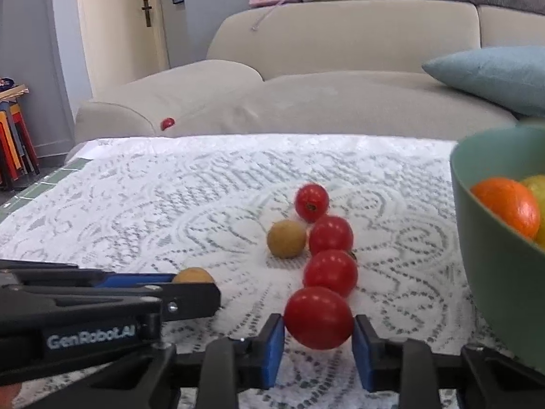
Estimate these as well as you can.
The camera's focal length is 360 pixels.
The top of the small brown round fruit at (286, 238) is 2.3 centimetres above the tabletop.
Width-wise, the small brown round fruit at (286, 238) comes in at 2.7 centimetres.
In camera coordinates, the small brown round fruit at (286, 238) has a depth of 23.6 centimetres.
